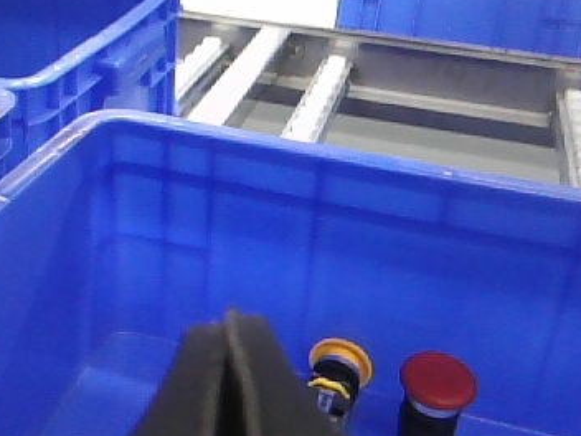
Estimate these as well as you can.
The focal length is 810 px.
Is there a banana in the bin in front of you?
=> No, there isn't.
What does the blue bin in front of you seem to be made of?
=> Hard plastic
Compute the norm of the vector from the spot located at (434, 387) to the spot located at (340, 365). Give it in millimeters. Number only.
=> 74
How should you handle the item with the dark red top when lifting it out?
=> Grip it gently but firmly around its sides and lift it straight up so it doesn't tip or knock its neighbor.
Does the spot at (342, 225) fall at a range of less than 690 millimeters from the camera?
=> Yes.
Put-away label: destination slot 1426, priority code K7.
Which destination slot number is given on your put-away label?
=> The destination slot on the label is 1426.
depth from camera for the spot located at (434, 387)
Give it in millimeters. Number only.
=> 410
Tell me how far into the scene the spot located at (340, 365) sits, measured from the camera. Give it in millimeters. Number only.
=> 471
